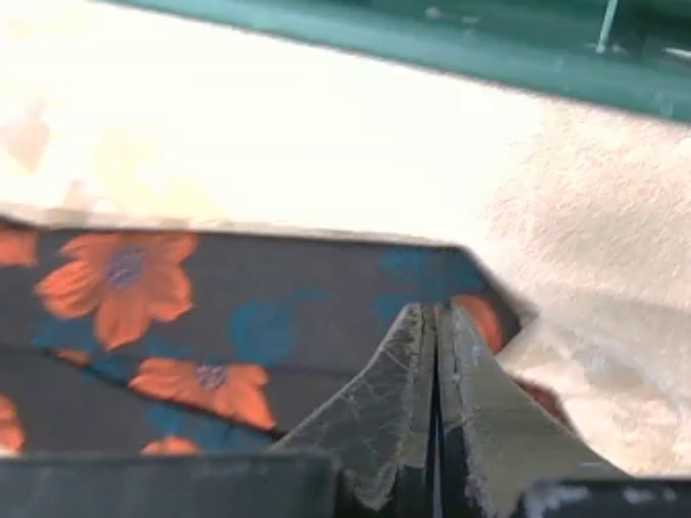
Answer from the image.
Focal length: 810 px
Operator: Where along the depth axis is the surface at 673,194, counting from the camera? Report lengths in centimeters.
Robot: 16.6 cm
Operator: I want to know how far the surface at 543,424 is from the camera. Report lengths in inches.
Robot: 3.5 in
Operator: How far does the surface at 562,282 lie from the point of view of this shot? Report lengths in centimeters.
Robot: 18.1 cm
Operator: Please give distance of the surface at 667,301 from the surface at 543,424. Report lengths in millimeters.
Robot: 98 mm
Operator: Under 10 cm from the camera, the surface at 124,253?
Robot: no
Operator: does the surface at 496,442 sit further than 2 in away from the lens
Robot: yes
